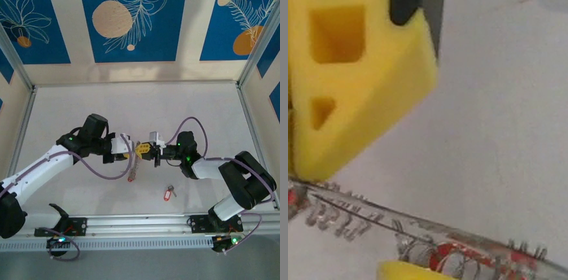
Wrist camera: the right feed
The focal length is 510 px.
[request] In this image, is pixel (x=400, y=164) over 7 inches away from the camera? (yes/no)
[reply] Yes.
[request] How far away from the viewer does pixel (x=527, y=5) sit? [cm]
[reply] 29.8
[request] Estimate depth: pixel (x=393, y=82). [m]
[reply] 0.096
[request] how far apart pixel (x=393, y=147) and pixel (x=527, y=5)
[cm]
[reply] 11.0
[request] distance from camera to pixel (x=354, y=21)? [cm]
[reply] 9.5
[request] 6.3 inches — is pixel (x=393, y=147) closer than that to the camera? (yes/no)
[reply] No.
